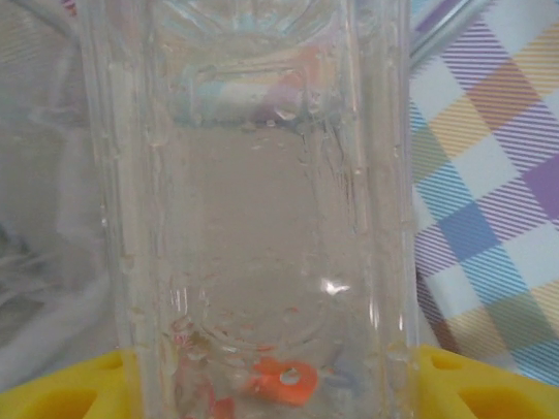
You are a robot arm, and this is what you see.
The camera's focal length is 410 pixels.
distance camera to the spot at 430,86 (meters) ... 0.780
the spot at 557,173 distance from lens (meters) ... 0.645
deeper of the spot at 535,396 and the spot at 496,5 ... spot at 496,5
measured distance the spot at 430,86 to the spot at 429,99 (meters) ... 0.025
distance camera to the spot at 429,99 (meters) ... 0.785
